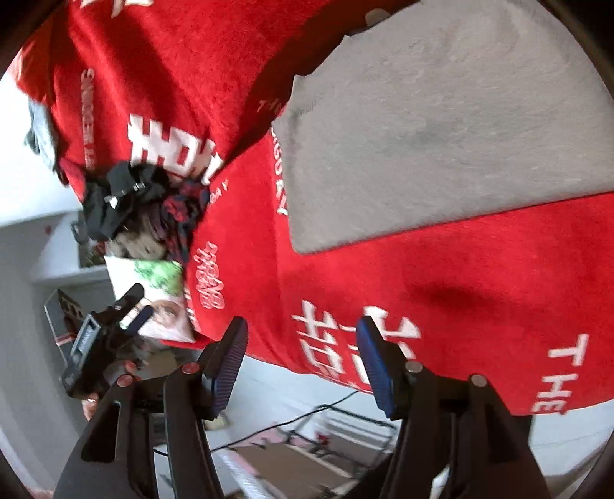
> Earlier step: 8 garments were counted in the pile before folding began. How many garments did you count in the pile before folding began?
I counted 8 garments in the pile.
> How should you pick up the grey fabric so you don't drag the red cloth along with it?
Pinch only its edge and lift gently
> For point (152, 249) and point (371, 296), how much farther from the camera is the first in centimetres?
~48.9 cm
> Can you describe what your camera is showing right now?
A grey piece of fabric lies on a red cloth with white lettering, with a pile of clothes to the left and black gripper fingers at the bottom.
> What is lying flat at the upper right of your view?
A piece of grey fabric
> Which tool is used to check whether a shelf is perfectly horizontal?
A spirit level
